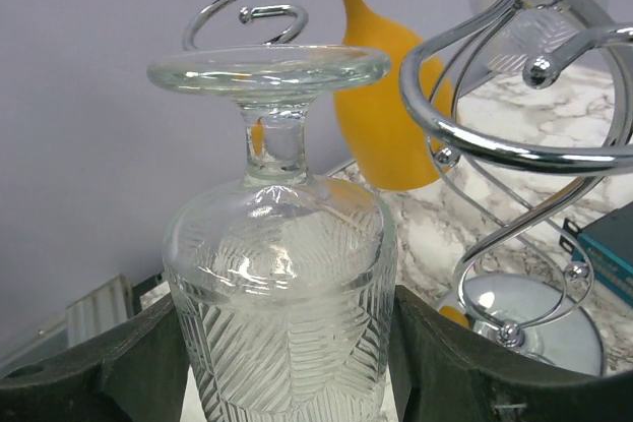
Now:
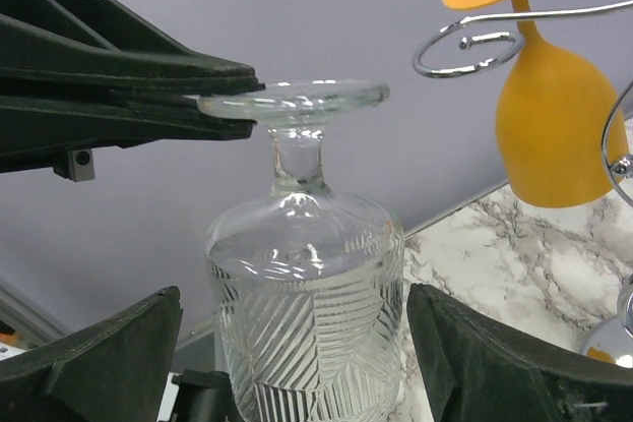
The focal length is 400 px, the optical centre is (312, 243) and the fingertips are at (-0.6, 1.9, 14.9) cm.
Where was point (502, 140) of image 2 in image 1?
[342, 121]
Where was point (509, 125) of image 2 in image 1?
[346, 103]
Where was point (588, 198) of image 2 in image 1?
[426, 182]
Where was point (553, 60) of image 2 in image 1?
[380, 33]
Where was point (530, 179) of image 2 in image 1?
[374, 159]
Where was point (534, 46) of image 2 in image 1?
[360, 16]
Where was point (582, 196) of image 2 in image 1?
[419, 179]
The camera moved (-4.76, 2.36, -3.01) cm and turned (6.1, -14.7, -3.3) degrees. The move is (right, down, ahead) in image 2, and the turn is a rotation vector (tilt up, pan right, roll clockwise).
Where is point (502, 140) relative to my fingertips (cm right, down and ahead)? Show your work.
In image 1: (342, 121)
Lens distortion: small
Corrected for the turn = (342, 121) rotated by (-6.1, 14.7, 3.3) degrees = (454, 166)
Shift in x = 454 − 502 = -48 px
Pixels from centre = 454 − 312 = 142 px
Depth = (focal length × move right − pixels from centre × move ahead) / shift = (400 × (-4.76) − 142 × (-3.01)) / (-48) = (-1904 − (-427.42)) / (-48) = -1476.58 / (-48) = 30.8 cm
Right of the camera ≈ 14.8 cm
Down from the camera ≈ -8.1 cm
Offset = (right, down, depth) − fingertips = (14.8, -8.1, 30.8) − (-0.6, 1.9, 14.9) = (15.4, -10.0, 15.9) cm
Between the fingers? no
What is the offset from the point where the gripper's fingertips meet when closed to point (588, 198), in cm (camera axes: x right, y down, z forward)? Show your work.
In image 1: (426, 182)
Lens distortion: small, but there's too little parallax to triangulate reliably
Estimated depth ≈ 28.5 cm
Right of the camera ≈ 20.0 cm
Down from the camera ≈ -3.3 cm
Offset = (right, down, depth) − fingertips = (20.0, -3.3, 28.5) − (-0.6, 1.9, 14.9) = (20.6, -5.2, 13.6) cm
Between the fingers? no
